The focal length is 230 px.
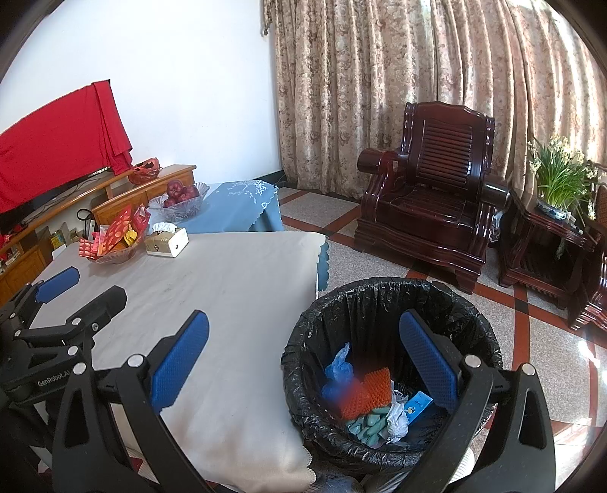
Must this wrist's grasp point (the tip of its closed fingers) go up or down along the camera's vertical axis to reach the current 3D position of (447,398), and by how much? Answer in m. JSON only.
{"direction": "down", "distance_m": 0.019}

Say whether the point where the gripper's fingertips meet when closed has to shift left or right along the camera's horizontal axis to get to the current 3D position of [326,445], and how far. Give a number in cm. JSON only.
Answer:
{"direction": "right", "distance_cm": 2.3}

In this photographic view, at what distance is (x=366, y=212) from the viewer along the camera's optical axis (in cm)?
131.2

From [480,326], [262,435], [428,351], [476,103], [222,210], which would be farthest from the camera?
[476,103]

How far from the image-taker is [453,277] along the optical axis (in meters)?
1.139

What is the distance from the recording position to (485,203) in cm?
84.1

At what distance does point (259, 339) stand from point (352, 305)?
0.575ft

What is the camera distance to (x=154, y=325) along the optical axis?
375 millimetres

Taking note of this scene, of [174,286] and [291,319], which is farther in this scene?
[174,286]

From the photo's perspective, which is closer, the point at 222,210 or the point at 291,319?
the point at 291,319

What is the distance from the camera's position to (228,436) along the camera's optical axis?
215mm

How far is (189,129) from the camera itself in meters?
1.683

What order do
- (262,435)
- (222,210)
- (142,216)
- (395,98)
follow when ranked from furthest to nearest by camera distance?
(395,98), (222,210), (142,216), (262,435)

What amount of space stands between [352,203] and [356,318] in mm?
1831

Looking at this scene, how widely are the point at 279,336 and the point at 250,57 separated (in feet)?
8.770

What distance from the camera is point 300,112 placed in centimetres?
204.6

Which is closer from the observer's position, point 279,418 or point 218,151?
point 279,418

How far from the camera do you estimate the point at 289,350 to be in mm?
304

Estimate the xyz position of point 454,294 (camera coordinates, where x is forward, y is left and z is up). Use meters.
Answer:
(0.354, -0.271, -0.083)

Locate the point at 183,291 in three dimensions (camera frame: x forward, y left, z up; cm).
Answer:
(46.3, 27.2, -9.6)

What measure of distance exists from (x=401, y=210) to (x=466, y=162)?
0.719 m

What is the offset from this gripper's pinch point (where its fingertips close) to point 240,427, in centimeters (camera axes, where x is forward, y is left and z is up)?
(9.8, 8.5, -19.7)

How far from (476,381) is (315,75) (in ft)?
8.102

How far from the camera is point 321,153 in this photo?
215.7 centimetres

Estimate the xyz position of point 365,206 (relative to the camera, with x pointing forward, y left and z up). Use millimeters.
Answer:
(1305, -349, 242)

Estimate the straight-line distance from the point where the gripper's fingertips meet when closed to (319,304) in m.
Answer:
0.251

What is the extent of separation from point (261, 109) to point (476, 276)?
2510mm
